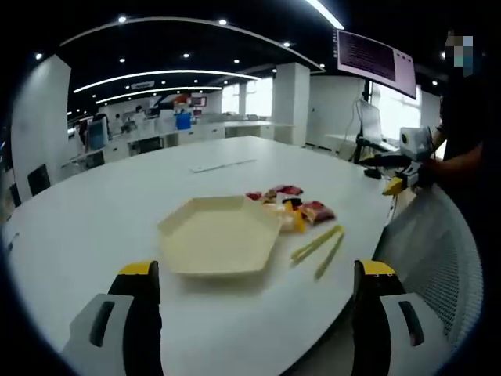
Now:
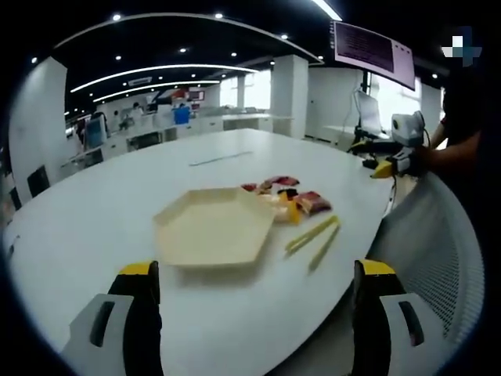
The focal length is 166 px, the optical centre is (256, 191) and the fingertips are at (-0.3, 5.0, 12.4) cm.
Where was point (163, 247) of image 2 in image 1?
[167, 254]
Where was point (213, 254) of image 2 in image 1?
[218, 263]
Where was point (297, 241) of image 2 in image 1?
[303, 250]
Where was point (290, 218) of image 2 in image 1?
[296, 227]
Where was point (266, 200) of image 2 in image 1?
[271, 209]
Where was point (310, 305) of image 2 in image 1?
[314, 311]
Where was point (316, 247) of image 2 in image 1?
[321, 256]
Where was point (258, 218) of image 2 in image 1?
[265, 227]
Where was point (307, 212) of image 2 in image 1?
[311, 221]
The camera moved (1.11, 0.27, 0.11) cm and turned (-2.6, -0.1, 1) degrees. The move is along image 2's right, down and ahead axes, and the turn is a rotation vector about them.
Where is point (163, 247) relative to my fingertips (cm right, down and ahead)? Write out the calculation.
Match in image 1: (167, 254)
Lens distortion: too large to triangulate
Depth by eye ≈ 19.8 cm
Right of the camera ≈ -13.1 cm
Down from the camera ≈ 7.9 cm
From the fingertips = (right, down, depth) - fingertips = (-13.1, 7.9, 19.8) - (-0.3, 5.0, 12.4) = (-12.8, 2.9, 7.4) cm
Would the fingertips close on that exact spot? no
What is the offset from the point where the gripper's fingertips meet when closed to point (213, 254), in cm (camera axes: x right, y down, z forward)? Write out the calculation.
Match in image 1: (218, 263)
Lens distortion: small
Corrected for the turn = (218, 263) rotated by (2.6, 0.1, -1) degrees = (220, 255)
Shift in x = 220 - 213 = 7 px, too small to triangulate
Depth by eye ≈ 22.7 cm
Right of the camera ≈ -6.3 cm
Down from the camera ≈ 9.4 cm
From the fingertips = (right, down, depth) - fingertips = (-6.3, 9.4, 22.7) - (-0.3, 5.0, 12.4) = (-6.0, 4.4, 10.3) cm
Would the fingertips close on that exact spot? no
